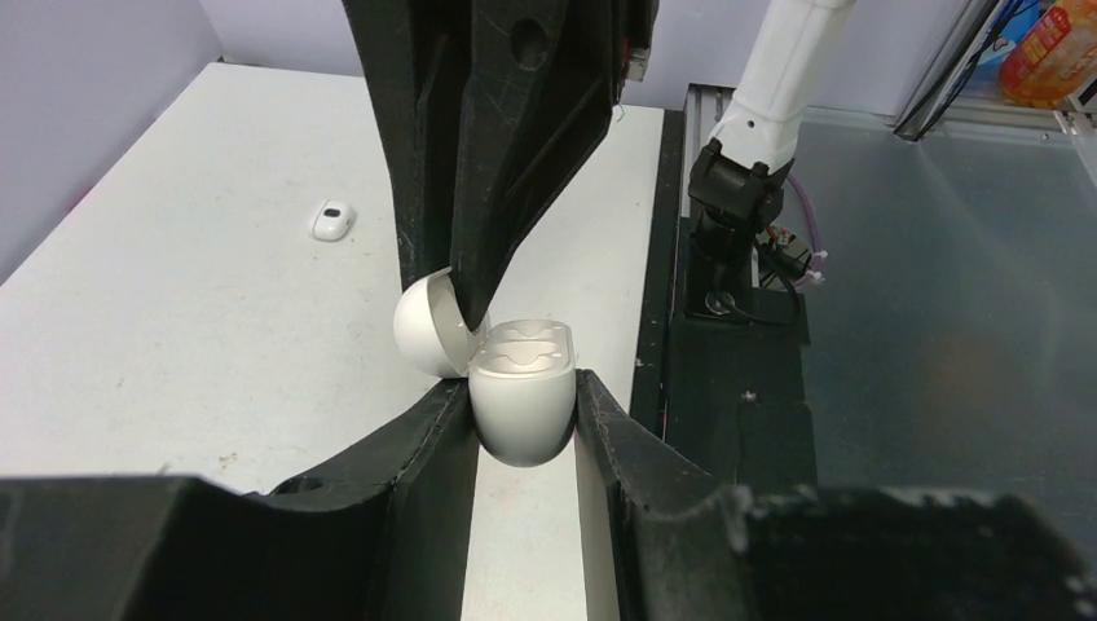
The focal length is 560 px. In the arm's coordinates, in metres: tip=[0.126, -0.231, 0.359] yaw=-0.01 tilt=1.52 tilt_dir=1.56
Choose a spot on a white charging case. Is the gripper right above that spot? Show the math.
White charging case: at (520, 405)
Spot straight below the gripper: (526, 381)
Error right in the image: about 0.000 m
Error up in the image: about -0.021 m
Image right, in the arm's axes = (cos(yaw), sin(yaw)) = (cos(-0.01), sin(-0.01)) = (1.000, -0.010)
Image up, in the arm's axes = (-sin(yaw), cos(yaw)) = (0.010, 1.000)
Move = error right * image right + error up * image up = 0.000 * (1.000, -0.010) + (-0.021) * (0.010, 1.000) = (0.000, -0.021) m
New position = tip + move = (0.126, -0.231) + (0.000, -0.021) = (0.126, -0.252) m
Distance to move = sqrt(0.000^2 + (-0.021)^2) = 0.021 m
Lined up (within 0.02 m)? 0.021 >= 0.02, so no
